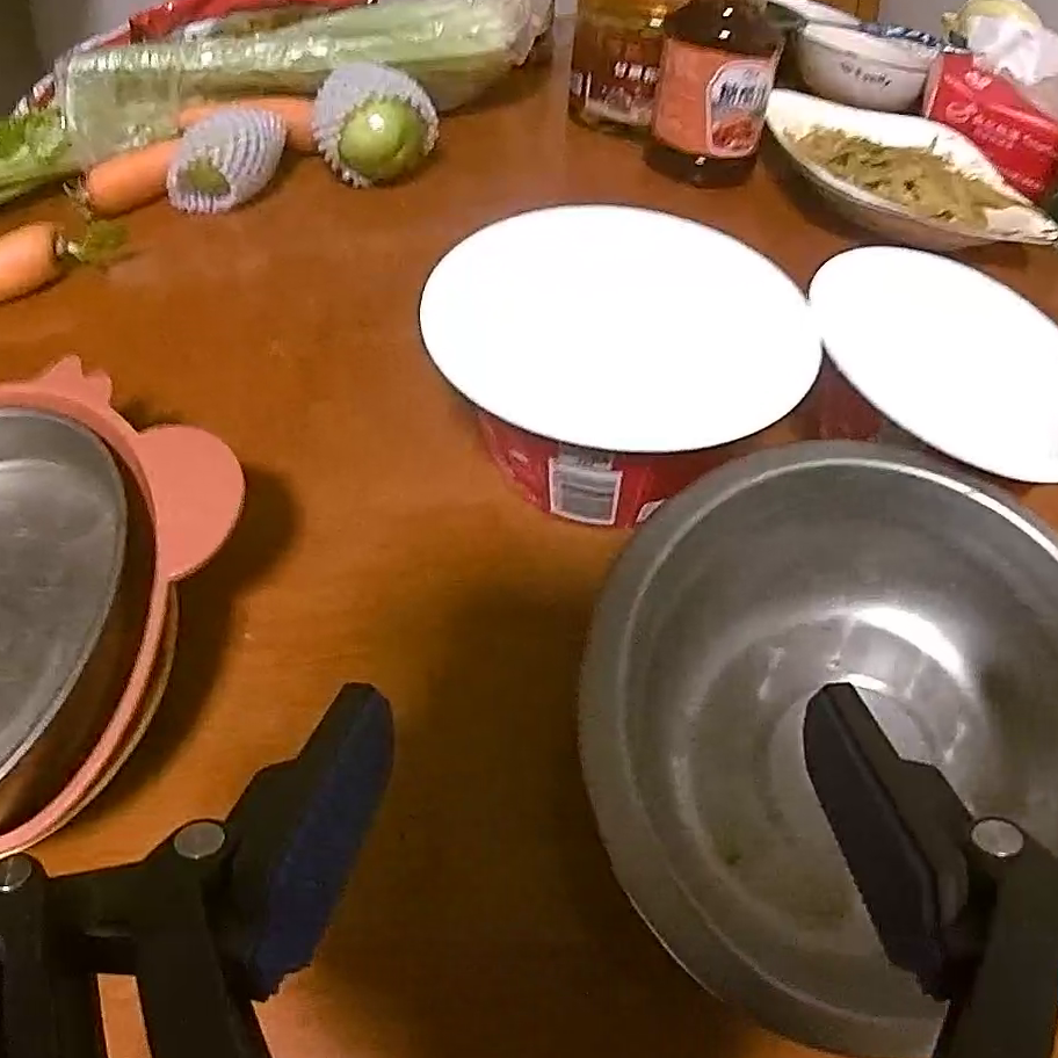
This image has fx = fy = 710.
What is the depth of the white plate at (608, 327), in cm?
19.1
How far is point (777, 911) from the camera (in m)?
0.14
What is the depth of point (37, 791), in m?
0.10
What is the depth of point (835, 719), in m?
0.09
